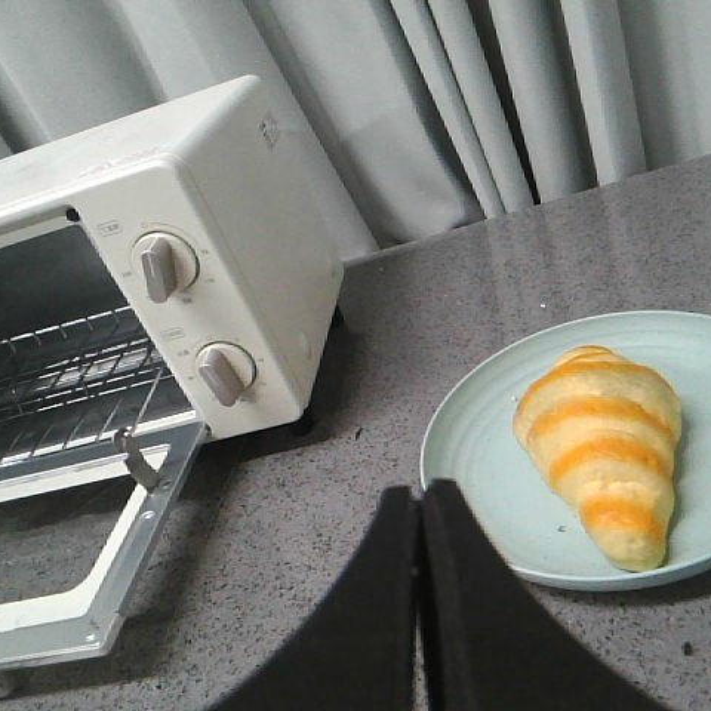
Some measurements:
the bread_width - 0.092 m
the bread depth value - 0.344 m
